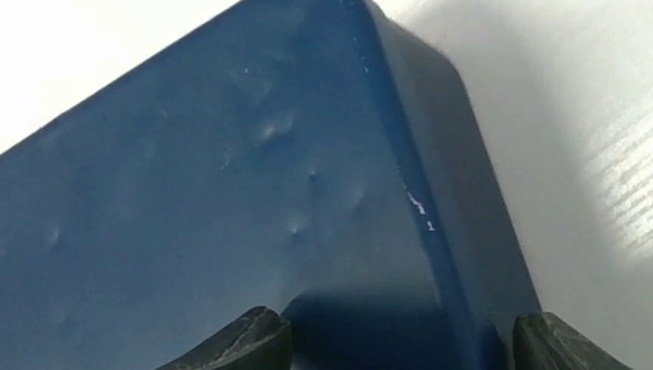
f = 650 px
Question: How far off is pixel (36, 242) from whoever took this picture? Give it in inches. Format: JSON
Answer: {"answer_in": 7.6}

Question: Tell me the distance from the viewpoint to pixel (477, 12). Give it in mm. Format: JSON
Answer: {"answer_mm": 193}

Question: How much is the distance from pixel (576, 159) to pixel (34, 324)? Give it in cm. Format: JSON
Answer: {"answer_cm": 16.0}

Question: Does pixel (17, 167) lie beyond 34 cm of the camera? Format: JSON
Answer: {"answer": false}

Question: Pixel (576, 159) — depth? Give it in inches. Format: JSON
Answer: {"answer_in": 6.8}

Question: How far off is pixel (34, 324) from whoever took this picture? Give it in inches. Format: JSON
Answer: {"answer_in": 7.5}

